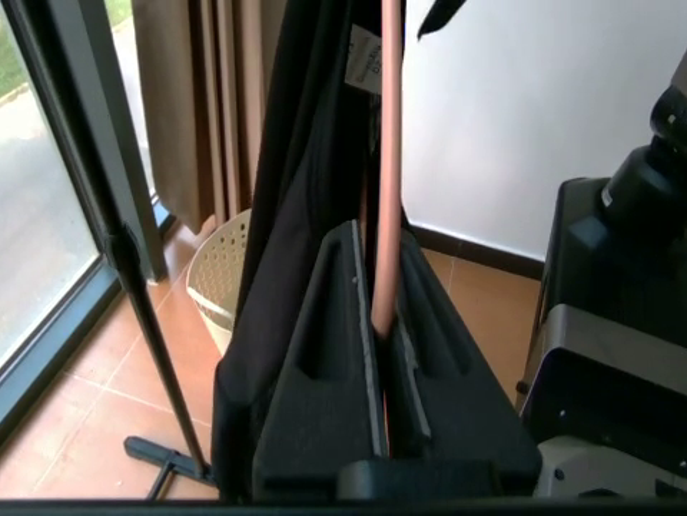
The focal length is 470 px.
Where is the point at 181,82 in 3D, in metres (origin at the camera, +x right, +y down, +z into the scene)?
(-0.399, -0.431, 1.118)

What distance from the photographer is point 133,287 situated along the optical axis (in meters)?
0.497

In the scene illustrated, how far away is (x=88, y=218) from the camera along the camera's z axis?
1.283 m

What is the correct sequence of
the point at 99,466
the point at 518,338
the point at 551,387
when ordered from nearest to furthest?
the point at 551,387
the point at 99,466
the point at 518,338

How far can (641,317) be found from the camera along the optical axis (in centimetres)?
42.6

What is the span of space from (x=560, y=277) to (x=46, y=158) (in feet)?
3.874

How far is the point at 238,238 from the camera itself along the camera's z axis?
1.264m

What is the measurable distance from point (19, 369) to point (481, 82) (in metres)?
1.393

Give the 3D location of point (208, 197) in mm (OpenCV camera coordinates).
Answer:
(-433, -195, 1464)

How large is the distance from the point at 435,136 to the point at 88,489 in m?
1.264

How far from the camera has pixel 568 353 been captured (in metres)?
0.395

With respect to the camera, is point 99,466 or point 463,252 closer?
point 99,466

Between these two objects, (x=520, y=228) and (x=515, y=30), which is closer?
(x=515, y=30)

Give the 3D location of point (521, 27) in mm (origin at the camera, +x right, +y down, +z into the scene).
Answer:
(416, -537, 1077)

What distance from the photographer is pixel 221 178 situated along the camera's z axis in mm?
1411

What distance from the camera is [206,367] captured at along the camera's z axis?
50.47 inches

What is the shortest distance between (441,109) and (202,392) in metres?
1.009

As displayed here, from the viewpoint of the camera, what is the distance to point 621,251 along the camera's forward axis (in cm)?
47.5

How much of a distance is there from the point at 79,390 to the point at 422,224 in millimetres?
1144

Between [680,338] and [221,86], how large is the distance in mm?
1101

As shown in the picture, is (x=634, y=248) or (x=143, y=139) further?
(x=143, y=139)

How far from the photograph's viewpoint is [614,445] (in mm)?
369

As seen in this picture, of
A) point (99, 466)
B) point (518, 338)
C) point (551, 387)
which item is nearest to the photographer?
point (551, 387)
